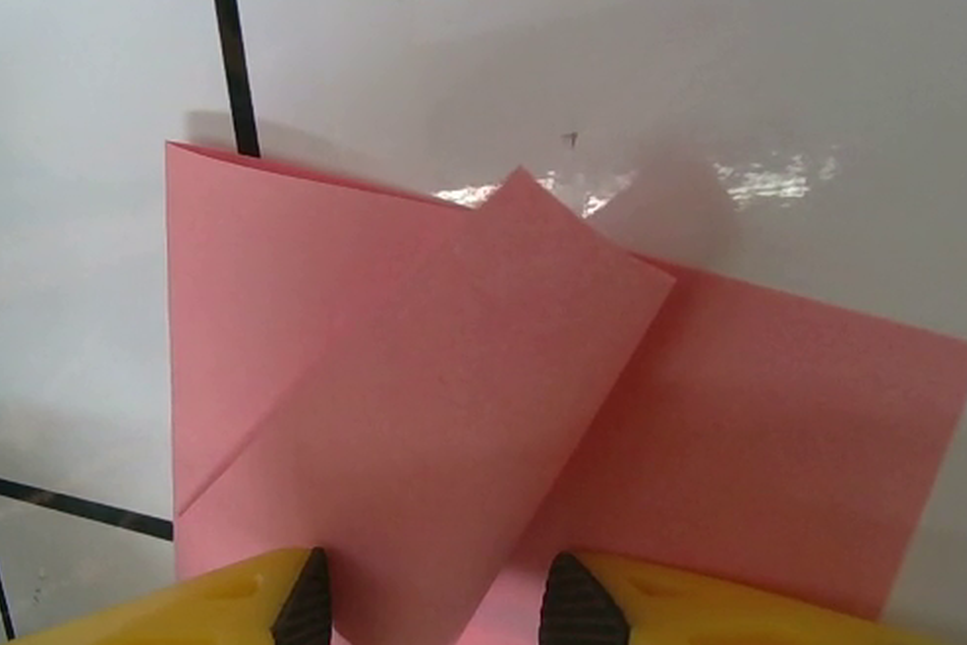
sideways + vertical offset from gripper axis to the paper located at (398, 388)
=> 0.6 centimeters left / 2.2 centimeters up.
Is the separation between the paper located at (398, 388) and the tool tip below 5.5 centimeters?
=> Yes.
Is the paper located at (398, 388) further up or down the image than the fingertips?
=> Up.
